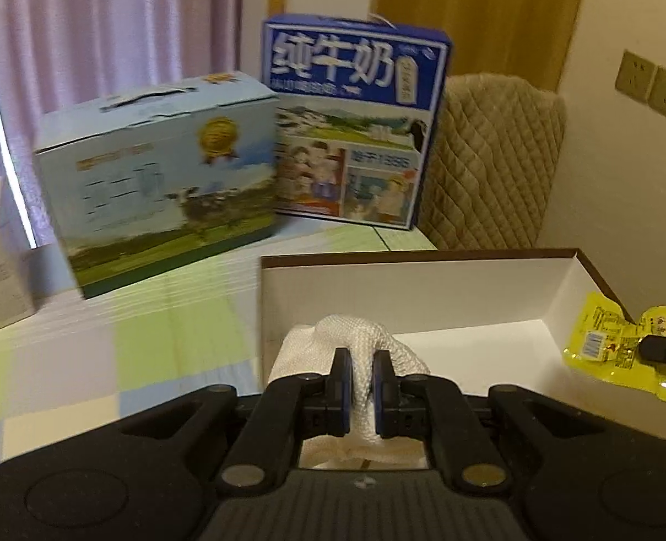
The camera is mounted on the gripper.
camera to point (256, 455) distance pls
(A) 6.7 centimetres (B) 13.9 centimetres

(A) 6.7 centimetres

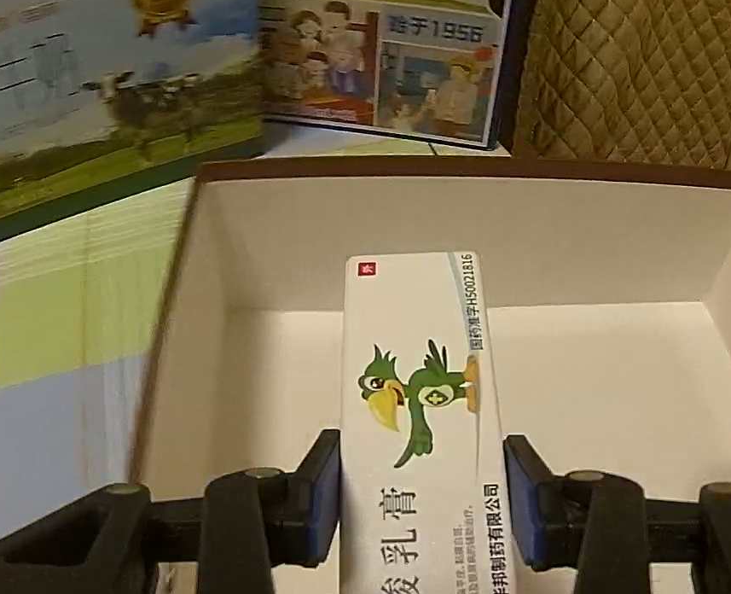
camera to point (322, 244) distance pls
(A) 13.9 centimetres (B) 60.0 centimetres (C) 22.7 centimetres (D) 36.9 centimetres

(D) 36.9 centimetres

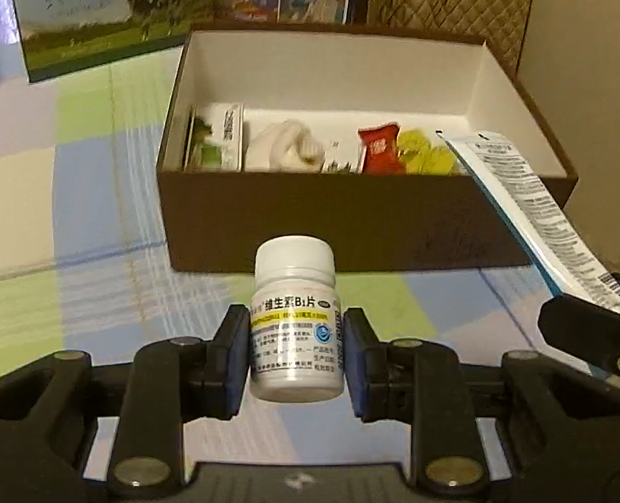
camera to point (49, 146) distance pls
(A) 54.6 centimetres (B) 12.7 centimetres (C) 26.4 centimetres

(A) 54.6 centimetres

